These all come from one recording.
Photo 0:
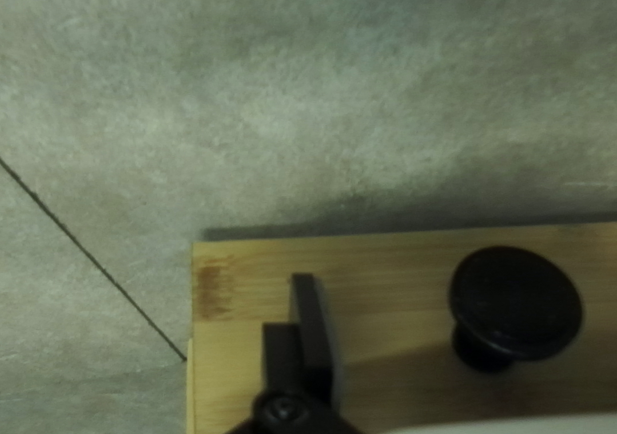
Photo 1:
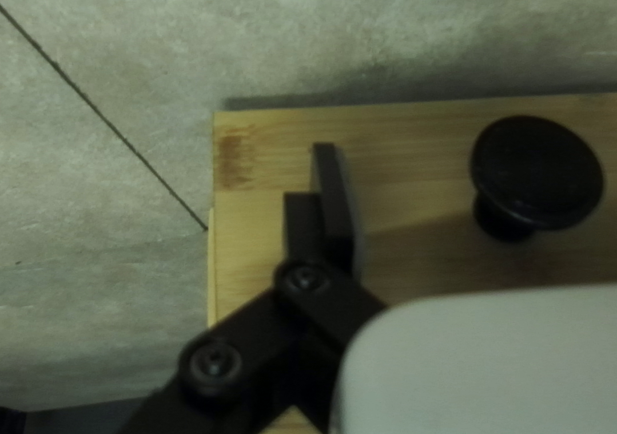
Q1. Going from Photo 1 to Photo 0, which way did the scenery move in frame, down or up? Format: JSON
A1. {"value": "down"}

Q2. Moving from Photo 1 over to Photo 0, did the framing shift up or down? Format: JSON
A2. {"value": "up"}

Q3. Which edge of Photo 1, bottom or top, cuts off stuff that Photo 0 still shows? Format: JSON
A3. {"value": "top"}

